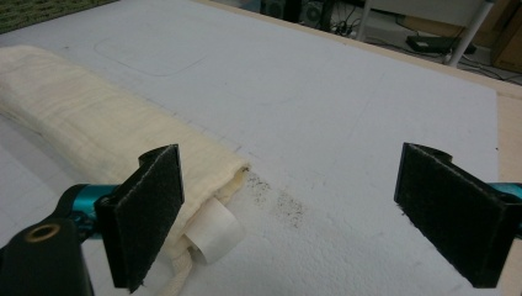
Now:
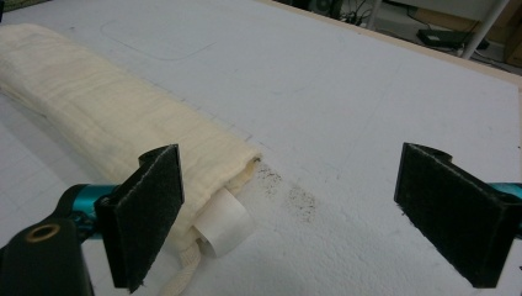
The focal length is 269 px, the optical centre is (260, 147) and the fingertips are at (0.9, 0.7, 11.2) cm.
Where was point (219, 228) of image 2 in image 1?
[210, 236]
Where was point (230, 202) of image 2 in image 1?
[220, 211]
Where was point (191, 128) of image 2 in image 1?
[182, 141]
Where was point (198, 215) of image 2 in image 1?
[188, 224]
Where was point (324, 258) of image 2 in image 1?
[311, 261]
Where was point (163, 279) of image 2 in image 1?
[156, 286]
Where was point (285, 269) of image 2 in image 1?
[273, 273]
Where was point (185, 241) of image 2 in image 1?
[177, 249]
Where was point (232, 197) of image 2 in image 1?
[221, 206]
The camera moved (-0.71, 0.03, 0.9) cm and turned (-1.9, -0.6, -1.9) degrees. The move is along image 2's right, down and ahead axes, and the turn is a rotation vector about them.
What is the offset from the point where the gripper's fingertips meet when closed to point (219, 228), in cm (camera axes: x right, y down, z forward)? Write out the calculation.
In image 1: (210, 236)
Lens distortion: small
With the camera's turn undone = (210, 236) rotated by (1.9, 0.6, 1.9) degrees = (211, 224)
Parallax in x = 211 − 219 = -8 px, too small to triangulate
Depth ≈ 15.5 cm
Right of the camera = (x − centre x) × depth / focal length = (219 − 260) × 15.5 / 269 = -2.4 cm
Down from the camera = (y − centre y) × depth / focal length = (228 − 147) × 15.5 / 269 = 4.7 cm
Offset = (right, down, depth) − fingertips = (-2.4, 4.7, 15.5) − (0.9, 0.7, 11.2) = (-3.3, 4.0, 4.3) cm
Would the fingertips close on that exact spot? no
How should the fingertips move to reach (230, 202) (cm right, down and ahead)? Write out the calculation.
In image 1: (220, 211)
Lens distortion: small
With the camera's turn undone = (220, 211) rotated by (1.9, 0.6, 1.9) degrees = (221, 200)
Parallax in x = 221 − 230 = -9 px, too small to triangulate
Depth ≈ 16.2 cm
Right of the camera = (x − centre x) × depth / focal length = (230 − 260) × 16.2 / 269 = -1.8 cm
Down from the camera = (y − centre y) × depth / focal length = (202 − 147) × 16.2 / 269 = 3.3 cm
Offset = (right, down, depth) − fingertips = (-1.8, 3.3, 16.2) − (0.9, 0.7, 11.2) = (-2.7, 2.6, 5.0) cm
Would the fingertips close on that exact spot? no
